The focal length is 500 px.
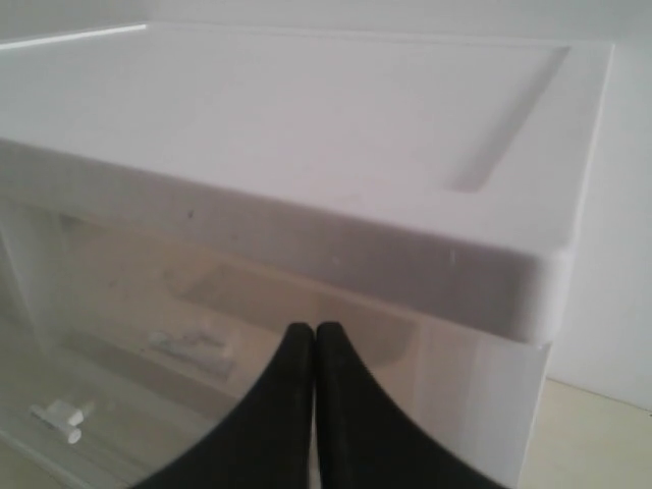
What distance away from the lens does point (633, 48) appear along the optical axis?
253mm

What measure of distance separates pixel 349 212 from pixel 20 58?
0.269 m

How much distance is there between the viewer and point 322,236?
95 mm

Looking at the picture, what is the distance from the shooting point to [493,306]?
82mm

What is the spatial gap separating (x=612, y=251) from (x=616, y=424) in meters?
0.114

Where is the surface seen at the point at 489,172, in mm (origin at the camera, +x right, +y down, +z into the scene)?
(35, -11, 107)

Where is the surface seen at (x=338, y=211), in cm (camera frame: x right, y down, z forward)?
(0.3, -0.2, 9.2)

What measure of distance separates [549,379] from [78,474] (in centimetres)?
30.8

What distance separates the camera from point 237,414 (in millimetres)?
78

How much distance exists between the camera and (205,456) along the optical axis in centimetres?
6.5

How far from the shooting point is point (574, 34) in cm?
26.3

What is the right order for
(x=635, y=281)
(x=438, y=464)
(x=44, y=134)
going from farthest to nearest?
(x=635, y=281), (x=44, y=134), (x=438, y=464)

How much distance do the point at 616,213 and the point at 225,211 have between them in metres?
0.249

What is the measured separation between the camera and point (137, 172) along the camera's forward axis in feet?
0.379

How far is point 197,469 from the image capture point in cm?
6.2

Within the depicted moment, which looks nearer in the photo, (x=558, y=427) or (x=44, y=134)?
(x=44, y=134)

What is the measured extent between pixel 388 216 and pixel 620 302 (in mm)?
266

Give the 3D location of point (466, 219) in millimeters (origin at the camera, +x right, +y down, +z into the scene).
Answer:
(25, -1, 88)

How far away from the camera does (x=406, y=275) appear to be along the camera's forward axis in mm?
88

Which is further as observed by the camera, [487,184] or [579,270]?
[579,270]

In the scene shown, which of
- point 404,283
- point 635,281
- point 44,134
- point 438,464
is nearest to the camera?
point 438,464

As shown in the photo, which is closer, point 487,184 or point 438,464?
point 438,464

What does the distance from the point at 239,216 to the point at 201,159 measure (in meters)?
0.024
